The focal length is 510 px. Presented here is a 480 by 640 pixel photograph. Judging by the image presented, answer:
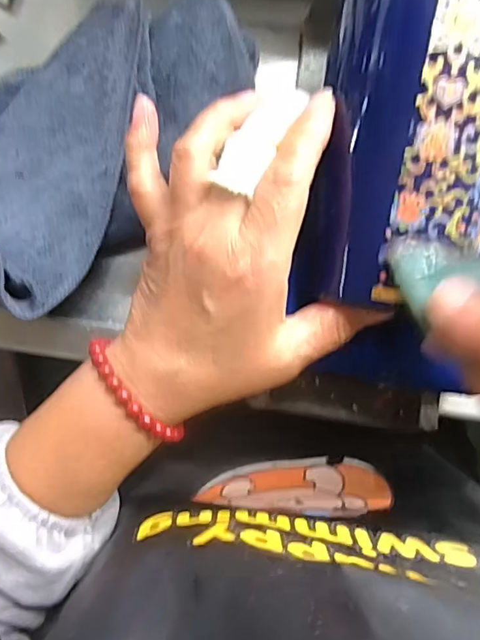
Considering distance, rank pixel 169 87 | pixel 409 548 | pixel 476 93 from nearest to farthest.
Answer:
pixel 476 93, pixel 409 548, pixel 169 87

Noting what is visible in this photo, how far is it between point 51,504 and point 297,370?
5.41 inches

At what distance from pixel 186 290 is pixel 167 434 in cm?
7.1

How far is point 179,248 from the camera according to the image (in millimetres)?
225

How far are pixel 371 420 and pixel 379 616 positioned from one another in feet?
0.525

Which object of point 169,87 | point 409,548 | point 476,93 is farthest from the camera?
point 169,87

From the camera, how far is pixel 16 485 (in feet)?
0.792

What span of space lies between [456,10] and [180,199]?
0.412 feet

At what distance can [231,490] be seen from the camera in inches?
13.18

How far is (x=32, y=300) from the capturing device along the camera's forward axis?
295mm

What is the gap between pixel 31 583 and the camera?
0.233 m

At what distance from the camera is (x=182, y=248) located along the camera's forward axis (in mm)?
224

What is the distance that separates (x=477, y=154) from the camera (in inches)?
8.38

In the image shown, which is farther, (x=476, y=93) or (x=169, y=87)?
(x=169, y=87)

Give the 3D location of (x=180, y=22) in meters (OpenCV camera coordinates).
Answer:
(-0.034, -0.164, 0.287)

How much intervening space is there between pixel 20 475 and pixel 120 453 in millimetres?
52

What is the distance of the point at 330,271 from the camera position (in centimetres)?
24.3

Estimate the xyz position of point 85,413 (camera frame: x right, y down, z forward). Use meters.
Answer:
(-0.074, 0.045, 0.237)

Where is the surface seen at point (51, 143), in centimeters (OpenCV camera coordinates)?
(-11.2, -10.4, 29.7)

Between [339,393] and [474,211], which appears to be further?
[339,393]

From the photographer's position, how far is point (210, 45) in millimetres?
292

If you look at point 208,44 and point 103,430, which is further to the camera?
point 208,44

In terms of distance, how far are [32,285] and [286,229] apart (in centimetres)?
15.9
